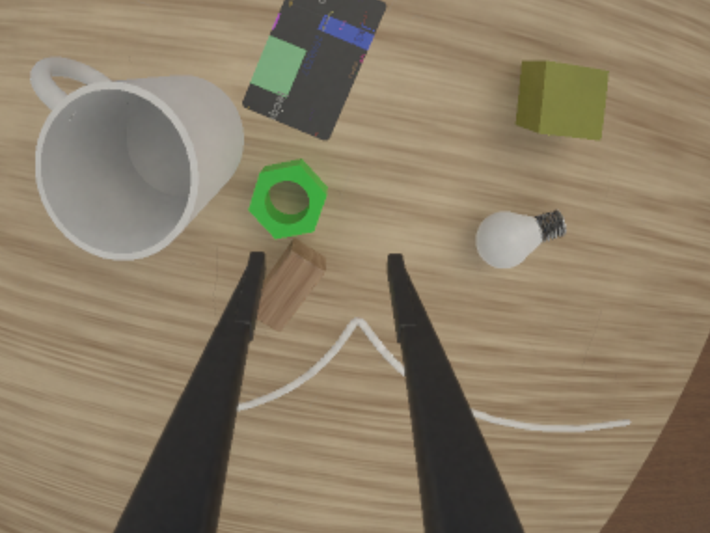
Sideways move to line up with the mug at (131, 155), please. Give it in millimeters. left 117 mm
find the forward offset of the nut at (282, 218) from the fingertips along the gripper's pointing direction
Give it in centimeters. approximately 11.1 cm
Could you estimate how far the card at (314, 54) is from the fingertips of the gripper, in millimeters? approximately 148 mm
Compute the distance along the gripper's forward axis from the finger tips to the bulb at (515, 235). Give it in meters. approximately 0.090 m
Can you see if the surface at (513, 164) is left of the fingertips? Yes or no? no
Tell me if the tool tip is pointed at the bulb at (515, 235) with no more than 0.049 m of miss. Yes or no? no
